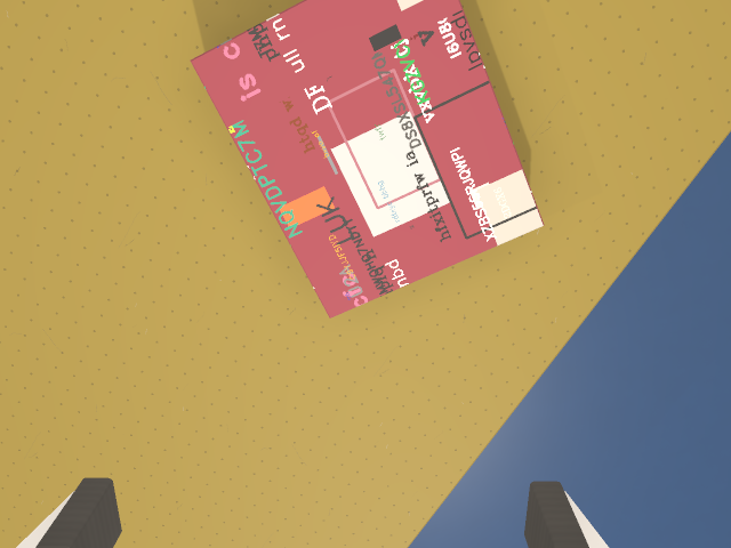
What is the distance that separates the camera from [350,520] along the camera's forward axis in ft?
1.457

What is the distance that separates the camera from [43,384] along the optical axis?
15.81 inches

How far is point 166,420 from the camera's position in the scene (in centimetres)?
41.2

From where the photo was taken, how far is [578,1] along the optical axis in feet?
1.045

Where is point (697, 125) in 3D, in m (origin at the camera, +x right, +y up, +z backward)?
(0.195, 0.087, -0.342)

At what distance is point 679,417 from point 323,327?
1.080 m

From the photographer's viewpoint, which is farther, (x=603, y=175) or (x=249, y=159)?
(x=603, y=175)

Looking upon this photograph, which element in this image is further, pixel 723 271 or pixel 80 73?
pixel 723 271

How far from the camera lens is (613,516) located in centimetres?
128.3

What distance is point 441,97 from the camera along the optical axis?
0.303 metres

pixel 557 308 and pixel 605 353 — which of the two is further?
pixel 605 353

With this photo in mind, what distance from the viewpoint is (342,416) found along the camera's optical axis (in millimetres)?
411

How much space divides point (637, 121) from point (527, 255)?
0.329 ft

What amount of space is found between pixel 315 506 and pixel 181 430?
116 millimetres

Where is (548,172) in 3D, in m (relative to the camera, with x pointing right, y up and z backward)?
(0.111, 0.061, -0.351)

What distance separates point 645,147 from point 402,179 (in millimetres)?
151

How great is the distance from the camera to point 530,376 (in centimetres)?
40.0
